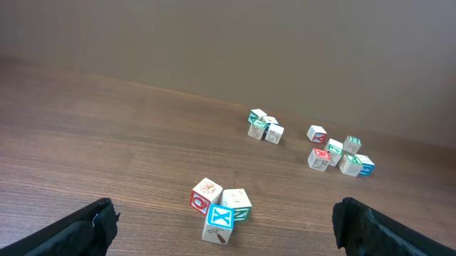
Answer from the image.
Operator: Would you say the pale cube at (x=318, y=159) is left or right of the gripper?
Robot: right
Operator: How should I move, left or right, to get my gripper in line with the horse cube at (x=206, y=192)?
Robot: left
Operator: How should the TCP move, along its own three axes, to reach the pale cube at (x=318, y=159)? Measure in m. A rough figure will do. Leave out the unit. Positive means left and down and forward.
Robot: [-0.17, 0.17, 0.30]
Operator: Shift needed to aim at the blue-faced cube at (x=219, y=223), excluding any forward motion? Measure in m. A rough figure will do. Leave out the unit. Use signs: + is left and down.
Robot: [0.01, 0.14]
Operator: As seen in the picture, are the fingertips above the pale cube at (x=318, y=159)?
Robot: no
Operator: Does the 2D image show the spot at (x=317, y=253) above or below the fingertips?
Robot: below
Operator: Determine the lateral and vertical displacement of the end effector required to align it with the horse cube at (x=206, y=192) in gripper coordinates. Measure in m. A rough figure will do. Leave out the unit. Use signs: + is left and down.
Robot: [0.03, 0.13]
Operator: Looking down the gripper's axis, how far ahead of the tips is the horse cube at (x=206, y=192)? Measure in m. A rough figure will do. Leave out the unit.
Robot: 0.16
